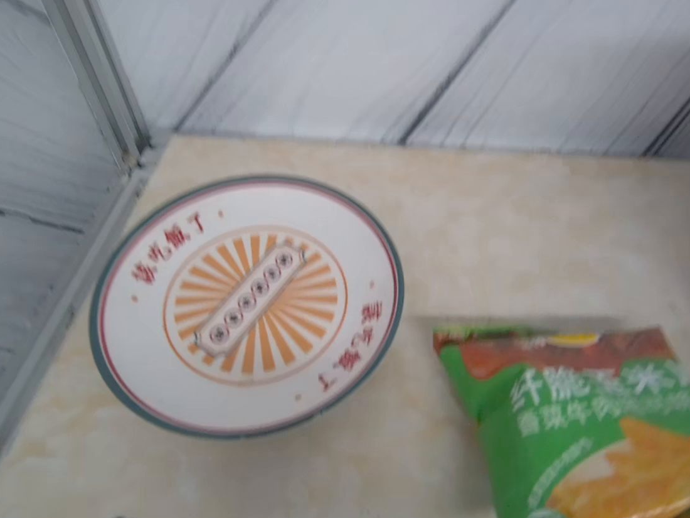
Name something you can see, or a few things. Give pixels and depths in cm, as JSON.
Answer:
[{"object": "patterned plate", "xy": [246, 306], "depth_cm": 27.2}, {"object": "green snack packet", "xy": [618, 449], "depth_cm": 17.6}]

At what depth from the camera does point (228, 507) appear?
0.202 metres

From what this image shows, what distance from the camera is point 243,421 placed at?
216mm

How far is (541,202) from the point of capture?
0.349 metres

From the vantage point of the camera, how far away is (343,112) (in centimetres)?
40.0

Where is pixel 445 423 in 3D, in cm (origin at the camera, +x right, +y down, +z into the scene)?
(5.6, 8.7, 23.4)

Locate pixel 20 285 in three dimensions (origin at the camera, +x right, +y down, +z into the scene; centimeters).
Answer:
(-25.6, 2.0, 31.6)

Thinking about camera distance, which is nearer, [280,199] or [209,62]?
[280,199]

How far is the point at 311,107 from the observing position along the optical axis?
0.396 metres

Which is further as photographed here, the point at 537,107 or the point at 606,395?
the point at 537,107

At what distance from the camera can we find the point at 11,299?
30.7cm

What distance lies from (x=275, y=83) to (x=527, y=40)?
206mm

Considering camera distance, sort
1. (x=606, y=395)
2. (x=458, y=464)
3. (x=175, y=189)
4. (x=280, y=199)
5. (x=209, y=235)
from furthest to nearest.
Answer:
(x=175, y=189), (x=280, y=199), (x=209, y=235), (x=458, y=464), (x=606, y=395)

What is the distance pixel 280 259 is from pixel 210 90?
180 mm

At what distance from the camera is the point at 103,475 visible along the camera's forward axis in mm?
209

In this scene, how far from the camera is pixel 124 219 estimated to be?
342 millimetres

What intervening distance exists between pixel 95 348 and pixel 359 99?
0.944 ft

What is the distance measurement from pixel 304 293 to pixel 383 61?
0.674 feet
